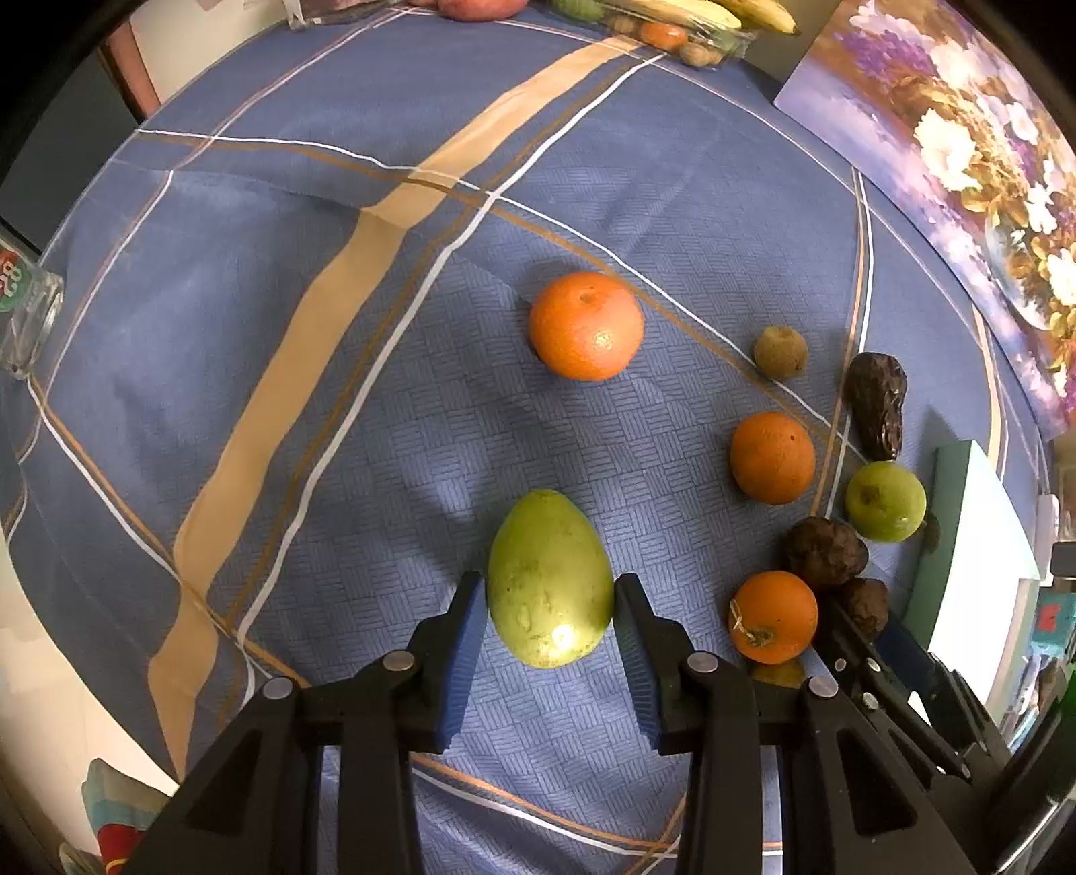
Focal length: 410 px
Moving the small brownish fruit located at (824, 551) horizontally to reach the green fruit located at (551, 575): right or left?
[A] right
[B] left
B
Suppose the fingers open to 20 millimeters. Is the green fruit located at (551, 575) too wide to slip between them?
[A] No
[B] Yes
B
